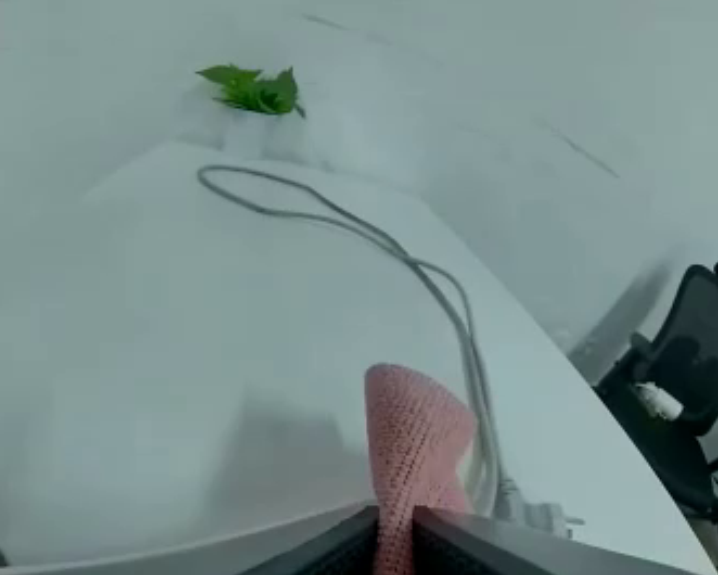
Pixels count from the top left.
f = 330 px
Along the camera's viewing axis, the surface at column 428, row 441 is 3.9 in out.
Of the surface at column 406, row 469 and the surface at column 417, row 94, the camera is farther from the surface at column 417, row 94.
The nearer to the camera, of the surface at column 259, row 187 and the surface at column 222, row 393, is the surface at column 222, row 393.
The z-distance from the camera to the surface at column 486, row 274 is 20.0 in.
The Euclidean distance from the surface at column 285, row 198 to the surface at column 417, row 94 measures 17.5 in.
